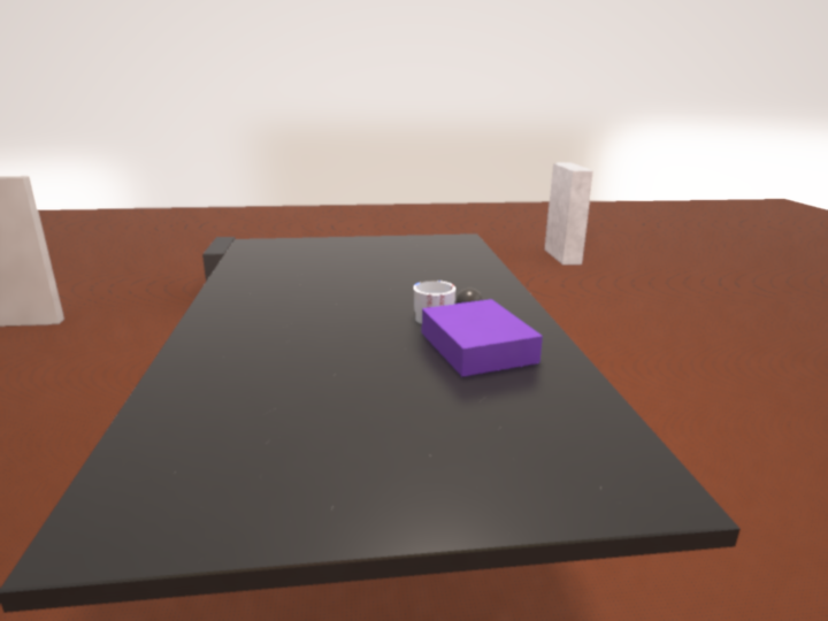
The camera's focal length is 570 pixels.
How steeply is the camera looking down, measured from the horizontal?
22 deg
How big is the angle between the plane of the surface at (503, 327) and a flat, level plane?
0 deg
